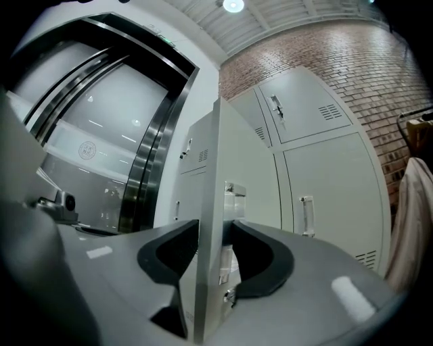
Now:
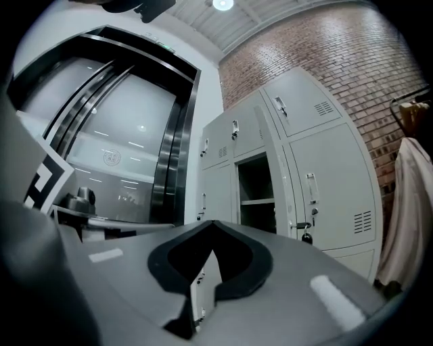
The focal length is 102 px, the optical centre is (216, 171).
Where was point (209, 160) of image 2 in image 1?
[188, 163]
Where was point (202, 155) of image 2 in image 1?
[182, 156]
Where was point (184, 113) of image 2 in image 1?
[172, 108]
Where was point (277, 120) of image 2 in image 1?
[270, 122]
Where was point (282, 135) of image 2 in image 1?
[275, 141]
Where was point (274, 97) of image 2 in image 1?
[269, 96]
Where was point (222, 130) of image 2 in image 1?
[207, 131]
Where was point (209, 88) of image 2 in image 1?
[205, 87]
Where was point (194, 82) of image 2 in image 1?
[189, 78]
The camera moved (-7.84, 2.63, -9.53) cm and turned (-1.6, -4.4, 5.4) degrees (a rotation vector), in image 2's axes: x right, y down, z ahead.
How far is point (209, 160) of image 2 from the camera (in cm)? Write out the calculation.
Same point in image 1: (188, 163)
Lens distortion: small
Corrected for the turn = (188, 163) rotated by (1.6, 4.4, -5.4) degrees = (195, 163)
Disparity in x = 195 - 209 = -14 px
Pixels from centre = 195 - 216 = -21 px
Depth = (focal length * move right - pixels from centre * move ahead) / disparity = (102 * (-7.84) - (-21) * (-9.53)) / (-14) = (-799.68 - 200.13) / (-14) = -999.81 / (-14) = 71.4 cm
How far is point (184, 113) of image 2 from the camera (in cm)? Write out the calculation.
Same point in image 1: (172, 108)
Lens distortion: too large to triangulate
Estimated depth ~ 92.6 cm
